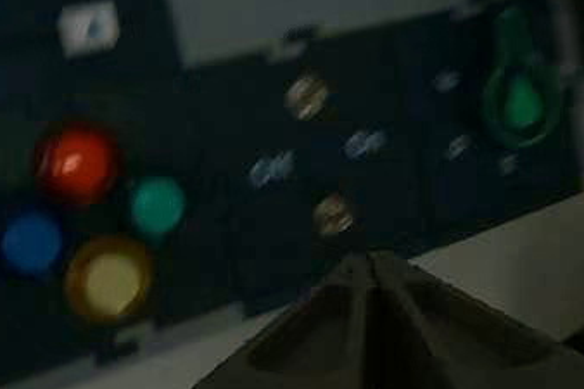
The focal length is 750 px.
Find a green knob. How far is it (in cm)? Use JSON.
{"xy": [159, 201], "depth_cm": 28.7}
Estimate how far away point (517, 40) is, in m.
0.350
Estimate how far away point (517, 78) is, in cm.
35.0
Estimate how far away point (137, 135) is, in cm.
29.1
